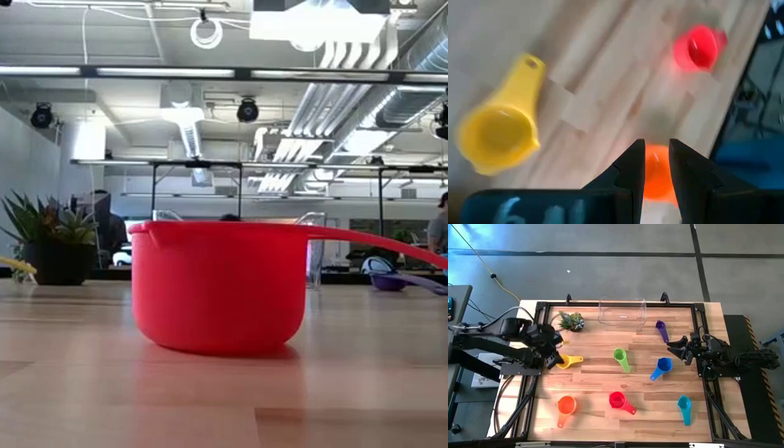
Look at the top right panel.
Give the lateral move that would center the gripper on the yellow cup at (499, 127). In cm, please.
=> left 18.7 centimetres
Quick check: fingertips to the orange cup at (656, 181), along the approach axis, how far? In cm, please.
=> 19.4 centimetres
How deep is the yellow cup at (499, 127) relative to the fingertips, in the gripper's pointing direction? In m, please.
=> 0.131 metres
